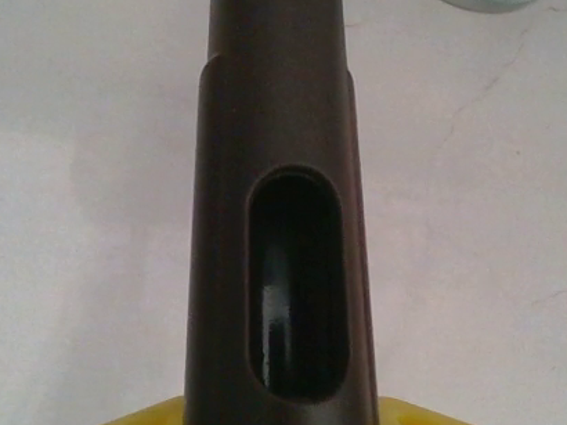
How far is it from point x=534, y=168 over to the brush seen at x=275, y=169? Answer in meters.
I get 0.426 m.
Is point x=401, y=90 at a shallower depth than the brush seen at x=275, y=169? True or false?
False
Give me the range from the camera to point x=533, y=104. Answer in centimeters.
I'd say 45.2 cm.
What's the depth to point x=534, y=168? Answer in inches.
It's roughly 17.4 in from the lens.
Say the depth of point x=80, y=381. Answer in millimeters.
I'd say 321 mm.
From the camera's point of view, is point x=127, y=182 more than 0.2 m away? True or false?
True
